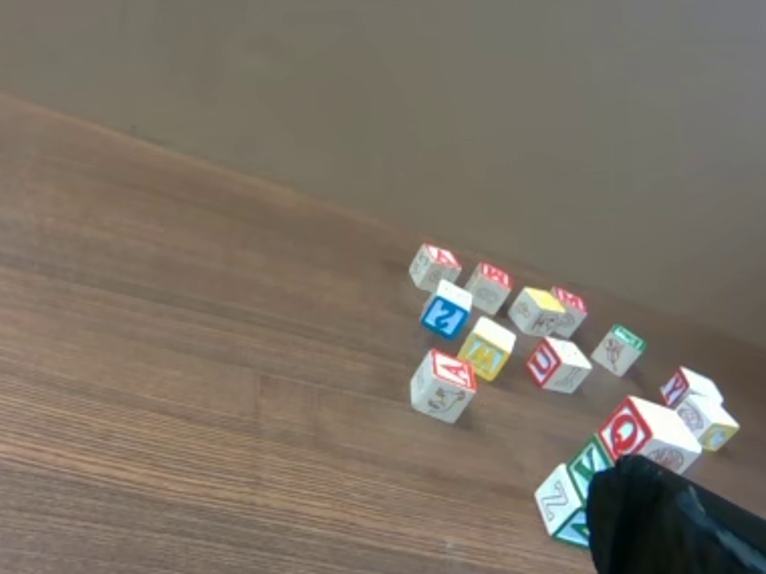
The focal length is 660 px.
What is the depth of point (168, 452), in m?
0.312
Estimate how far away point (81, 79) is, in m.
0.571
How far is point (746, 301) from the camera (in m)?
0.754
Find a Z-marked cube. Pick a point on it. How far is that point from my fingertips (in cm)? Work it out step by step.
Where the fingertips would meet: at (289, 490), depth ≈ 9.5 cm
Z-marked cube: at (442, 385), depth ≈ 40.7 cm
Ahead = object depth - fingertip depth = 40.7 - 9.5 = 31.2 cm
Right of the fingertips ≈ 9.2 cm
Down from the fingertips ≈ 4.5 cm
Distance = √(ahead² + right² + down²) = √(31.2² + 9.2² + 4.5²) = 32.8 cm
